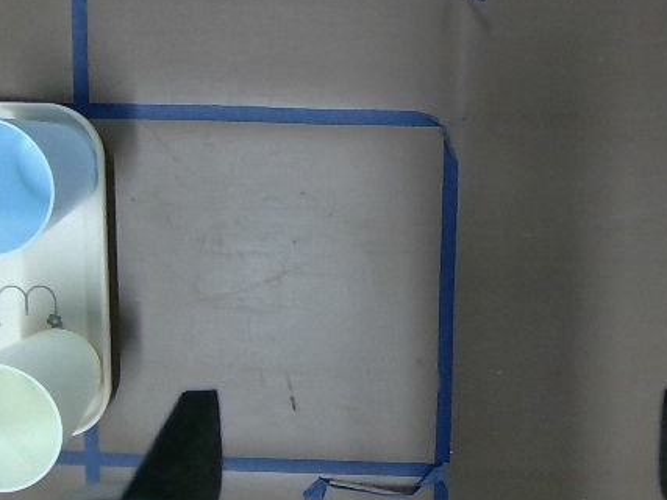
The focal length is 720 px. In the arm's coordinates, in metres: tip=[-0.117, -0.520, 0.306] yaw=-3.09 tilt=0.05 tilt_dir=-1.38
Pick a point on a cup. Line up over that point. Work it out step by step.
Cup: at (3, 414)
Going straight down, the gripper lands at: (417, 199)
Gap right in the image: about -0.271 m
Gap up in the image: about -0.134 m
Image right, in the arm's axes = (cos(yaw), sin(yaw)) = (cos(-3.09), sin(-3.09)) = (-0.999, -0.052)
Image up, in the arm's axes = (-sin(yaw), cos(yaw)) = (0.052, -0.999)
Move = gap right * image right + gap up * image up = -0.271 * (-0.999, -0.052) + (-0.134) * (0.052, -0.999) = (0.264, 0.148) m
Goal = tip + move = (-0.117, -0.520) + (0.264, 0.148) = (0.147, -0.372) m
Length of the move = sqrt(0.264^2 + 0.148^2) = 0.303 m
Lined up before moving (within 0.02 m)? 0.303 >= 0.02, so no
